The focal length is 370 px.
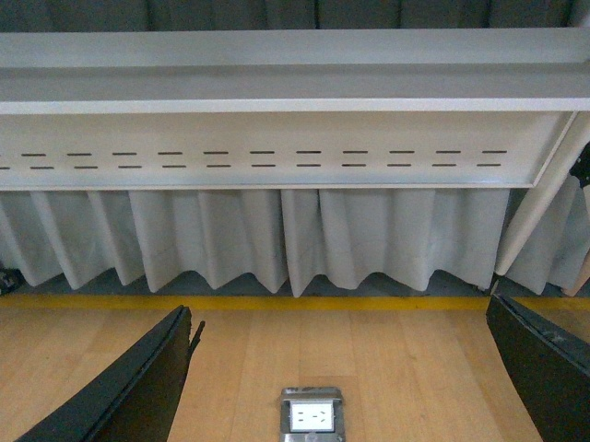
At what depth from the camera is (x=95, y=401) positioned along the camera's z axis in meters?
0.07

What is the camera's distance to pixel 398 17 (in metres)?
0.67

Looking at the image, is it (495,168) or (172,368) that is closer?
(172,368)

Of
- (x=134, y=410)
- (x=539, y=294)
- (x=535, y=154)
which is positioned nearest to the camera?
(x=134, y=410)

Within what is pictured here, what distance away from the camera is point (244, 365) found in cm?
79.0

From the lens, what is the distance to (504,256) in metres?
0.84

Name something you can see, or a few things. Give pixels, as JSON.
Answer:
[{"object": "socket", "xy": [312, 416]}]

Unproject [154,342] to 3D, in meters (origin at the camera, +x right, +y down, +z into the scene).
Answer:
(-0.032, 0.026, 0.082)

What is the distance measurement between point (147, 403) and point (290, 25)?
2.359ft

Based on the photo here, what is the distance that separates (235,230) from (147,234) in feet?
0.65

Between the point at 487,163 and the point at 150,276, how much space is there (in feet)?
2.59

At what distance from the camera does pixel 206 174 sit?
2.502 feet

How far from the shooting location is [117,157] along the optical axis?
0.74 meters

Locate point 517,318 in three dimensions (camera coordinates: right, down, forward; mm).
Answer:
(53, 22, 87)

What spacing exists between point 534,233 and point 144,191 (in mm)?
888

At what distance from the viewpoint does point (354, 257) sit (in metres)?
0.90

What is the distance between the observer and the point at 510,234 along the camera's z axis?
0.82 metres

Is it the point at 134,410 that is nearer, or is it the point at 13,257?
the point at 134,410
